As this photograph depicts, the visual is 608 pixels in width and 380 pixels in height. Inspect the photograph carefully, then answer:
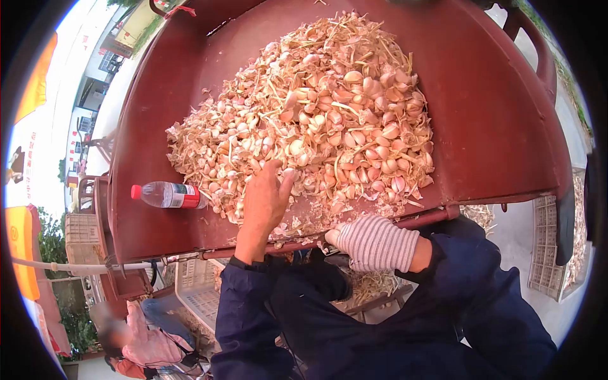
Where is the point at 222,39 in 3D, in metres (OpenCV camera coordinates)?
(-0.371, -0.731, 0.623)

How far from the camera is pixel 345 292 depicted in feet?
2.200

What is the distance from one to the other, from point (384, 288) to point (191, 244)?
698mm

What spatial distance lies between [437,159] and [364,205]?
16.2cm

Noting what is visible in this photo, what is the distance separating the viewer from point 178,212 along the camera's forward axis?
42.6cm

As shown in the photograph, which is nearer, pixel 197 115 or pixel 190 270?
pixel 197 115

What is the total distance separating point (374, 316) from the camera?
661 mm

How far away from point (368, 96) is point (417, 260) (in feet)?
0.863

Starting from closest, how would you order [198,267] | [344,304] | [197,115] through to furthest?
[197,115], [344,304], [198,267]

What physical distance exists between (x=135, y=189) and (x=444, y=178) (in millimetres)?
613

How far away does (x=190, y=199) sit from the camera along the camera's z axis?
44.2cm

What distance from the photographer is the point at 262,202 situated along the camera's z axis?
0.284 m

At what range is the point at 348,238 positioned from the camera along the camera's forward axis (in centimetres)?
25.9

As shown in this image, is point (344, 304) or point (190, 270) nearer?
point (344, 304)

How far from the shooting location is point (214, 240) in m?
0.491

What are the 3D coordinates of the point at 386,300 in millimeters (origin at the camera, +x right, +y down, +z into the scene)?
(330, 403, 638)

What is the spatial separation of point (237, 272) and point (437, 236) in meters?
0.287

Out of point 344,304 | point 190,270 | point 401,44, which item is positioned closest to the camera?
point 401,44

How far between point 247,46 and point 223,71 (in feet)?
0.432

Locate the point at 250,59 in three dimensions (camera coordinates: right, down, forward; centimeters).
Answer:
(-16.5, -43.7, 48.9)

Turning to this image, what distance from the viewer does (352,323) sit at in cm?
32.9

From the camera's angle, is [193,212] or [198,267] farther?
[198,267]

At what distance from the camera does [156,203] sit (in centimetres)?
39.1
